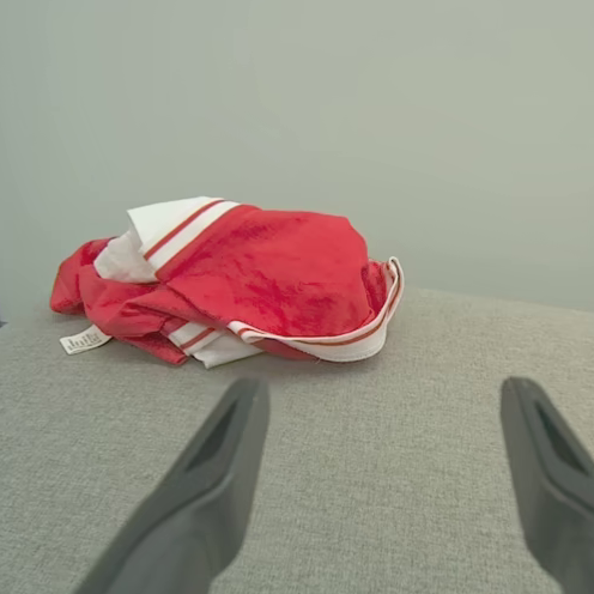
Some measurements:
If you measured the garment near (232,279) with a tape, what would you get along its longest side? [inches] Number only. 9.7
